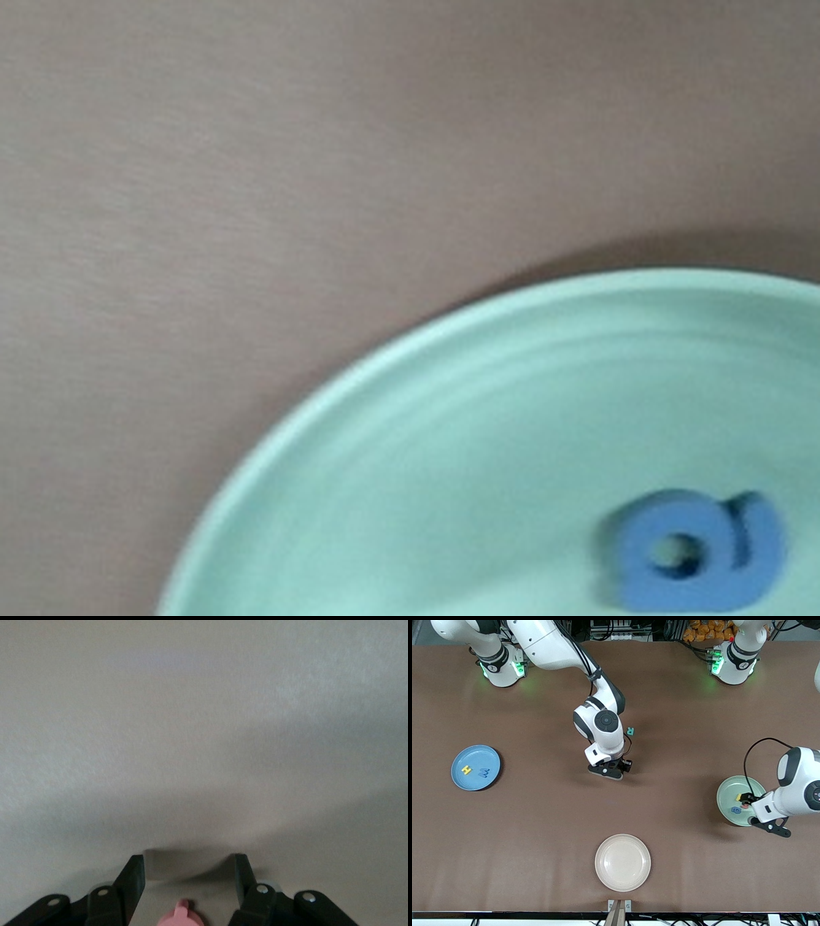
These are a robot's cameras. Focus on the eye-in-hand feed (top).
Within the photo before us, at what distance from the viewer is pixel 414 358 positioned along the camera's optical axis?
0.186 meters

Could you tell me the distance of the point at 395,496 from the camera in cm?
20.5

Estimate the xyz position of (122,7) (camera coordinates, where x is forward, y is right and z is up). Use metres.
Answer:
(0.205, -0.052, 0.054)

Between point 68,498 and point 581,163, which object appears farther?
point 68,498

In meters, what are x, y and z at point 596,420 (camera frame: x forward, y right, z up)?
(0.200, 0.036, -0.022)

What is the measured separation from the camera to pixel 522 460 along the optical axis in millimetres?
203

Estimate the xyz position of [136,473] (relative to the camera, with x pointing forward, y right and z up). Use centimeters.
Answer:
(21.9, -5.6, -3.4)

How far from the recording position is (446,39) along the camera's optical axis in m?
0.199

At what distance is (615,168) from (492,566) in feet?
0.270

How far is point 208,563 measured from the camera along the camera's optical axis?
0.194m

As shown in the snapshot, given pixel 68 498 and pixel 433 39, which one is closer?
pixel 433 39

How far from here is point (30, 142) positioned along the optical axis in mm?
210

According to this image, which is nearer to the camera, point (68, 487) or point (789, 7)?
point (789, 7)

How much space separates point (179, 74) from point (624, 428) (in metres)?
0.107

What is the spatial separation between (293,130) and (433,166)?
27 millimetres

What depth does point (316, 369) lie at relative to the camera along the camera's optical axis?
0.693 ft

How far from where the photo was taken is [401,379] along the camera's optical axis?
0.627 feet

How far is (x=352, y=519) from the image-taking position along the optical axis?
206mm

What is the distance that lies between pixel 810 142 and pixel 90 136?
0.445ft

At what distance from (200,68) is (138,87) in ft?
0.040
